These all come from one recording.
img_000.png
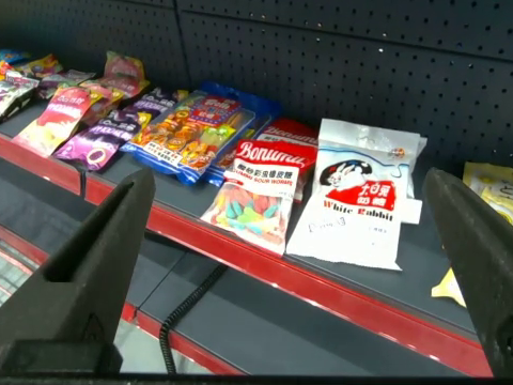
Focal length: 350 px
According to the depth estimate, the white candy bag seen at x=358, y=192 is 47.0 centimeters from the camera.
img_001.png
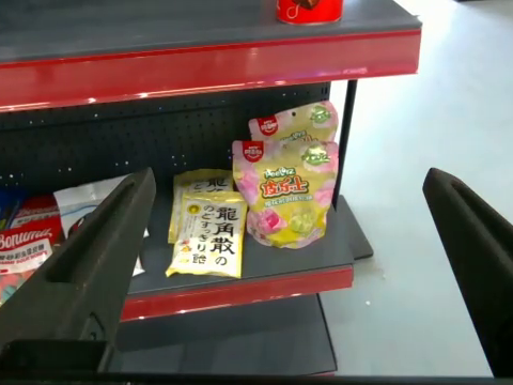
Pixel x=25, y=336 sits 6.6 centimeters from the camera.
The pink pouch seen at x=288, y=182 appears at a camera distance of 59.1 centimeters.
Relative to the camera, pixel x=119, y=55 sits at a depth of 30.6 centimeters.
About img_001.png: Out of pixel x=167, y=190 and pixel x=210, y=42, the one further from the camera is pixel x=167, y=190.
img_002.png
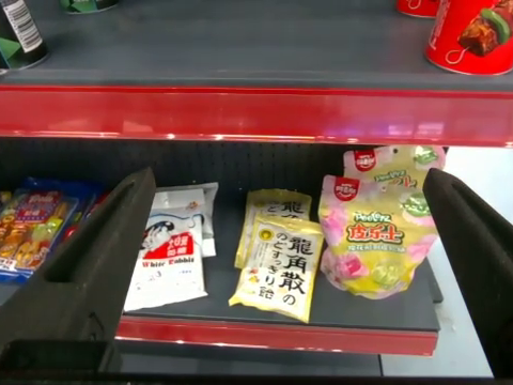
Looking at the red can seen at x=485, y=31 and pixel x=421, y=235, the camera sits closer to the red can seen at x=485, y=31.
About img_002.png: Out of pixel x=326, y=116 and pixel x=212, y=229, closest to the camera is pixel x=326, y=116.
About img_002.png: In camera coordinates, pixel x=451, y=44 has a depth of 25.6 centimeters.
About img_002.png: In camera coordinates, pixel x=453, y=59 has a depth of 26.0 centimeters.
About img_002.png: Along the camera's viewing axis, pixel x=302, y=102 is 25.8 centimeters out.
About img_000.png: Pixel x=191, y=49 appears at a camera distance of 69.2 centimeters.
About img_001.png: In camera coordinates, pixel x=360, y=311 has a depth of 114.7 centimeters.
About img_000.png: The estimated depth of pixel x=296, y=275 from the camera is 45.3 centimeters.
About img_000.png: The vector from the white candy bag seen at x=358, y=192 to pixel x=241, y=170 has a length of 17.3 centimeters.
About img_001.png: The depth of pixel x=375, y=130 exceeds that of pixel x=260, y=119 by 111.1 centimeters.
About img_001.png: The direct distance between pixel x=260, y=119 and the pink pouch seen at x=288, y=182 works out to 12.7 centimeters.
